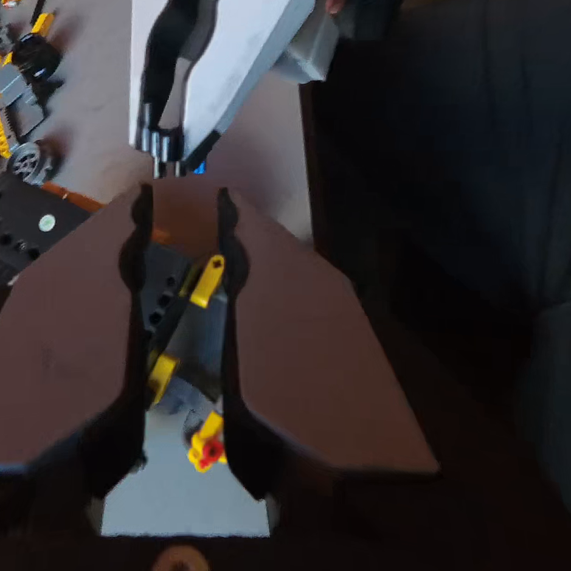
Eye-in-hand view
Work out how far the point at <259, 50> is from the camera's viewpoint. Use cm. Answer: Approx. 14.0 centimeters
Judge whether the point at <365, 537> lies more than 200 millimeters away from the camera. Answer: No
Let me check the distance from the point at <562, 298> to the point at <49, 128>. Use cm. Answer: Approx. 33.4 centimeters
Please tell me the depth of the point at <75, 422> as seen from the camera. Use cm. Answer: Approx. 6.7 centimeters
